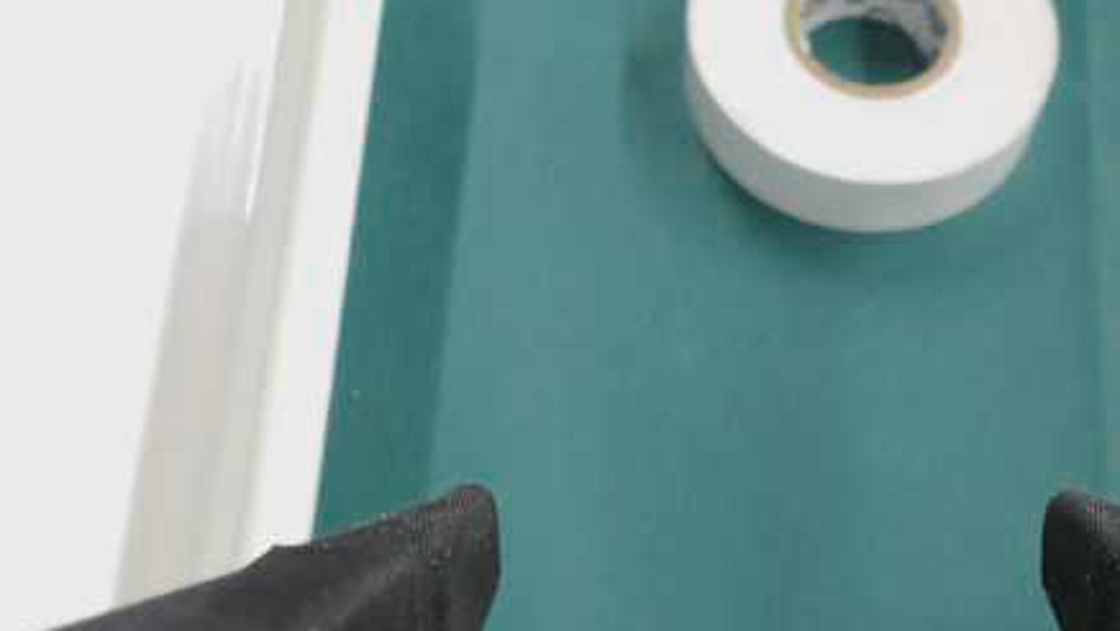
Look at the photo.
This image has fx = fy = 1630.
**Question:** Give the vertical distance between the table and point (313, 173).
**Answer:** 0.041 metres

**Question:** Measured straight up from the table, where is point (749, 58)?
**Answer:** 0.018 metres

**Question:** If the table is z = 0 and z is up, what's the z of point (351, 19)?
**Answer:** 0.039 metres

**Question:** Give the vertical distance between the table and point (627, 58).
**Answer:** 0.000 metres

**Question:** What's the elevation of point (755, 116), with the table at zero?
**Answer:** 0.017 metres

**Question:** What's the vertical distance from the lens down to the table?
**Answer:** 0.284 metres

